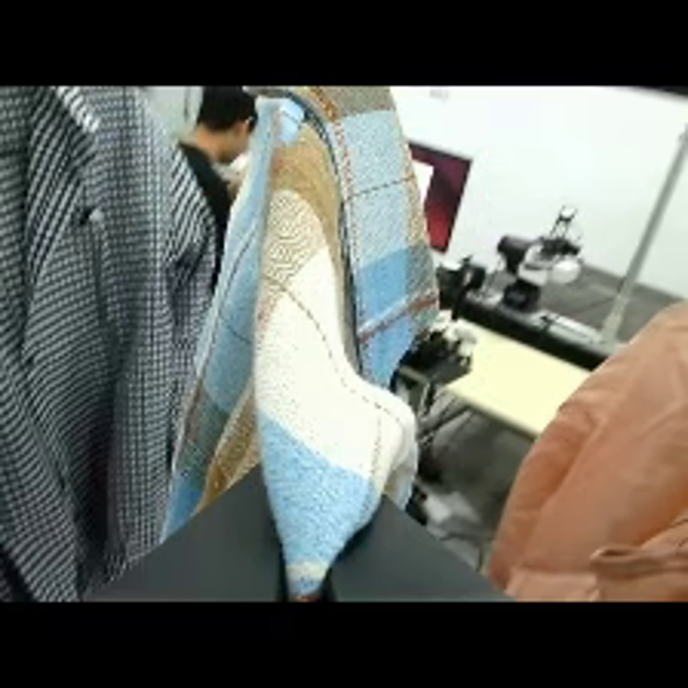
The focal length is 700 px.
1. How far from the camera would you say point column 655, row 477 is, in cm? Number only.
44.4
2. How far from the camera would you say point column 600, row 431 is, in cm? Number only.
51.2
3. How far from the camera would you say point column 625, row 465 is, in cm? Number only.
46.8
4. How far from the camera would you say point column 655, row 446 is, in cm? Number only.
44.9
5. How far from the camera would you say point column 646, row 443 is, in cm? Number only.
45.8
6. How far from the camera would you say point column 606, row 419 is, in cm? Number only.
51.2
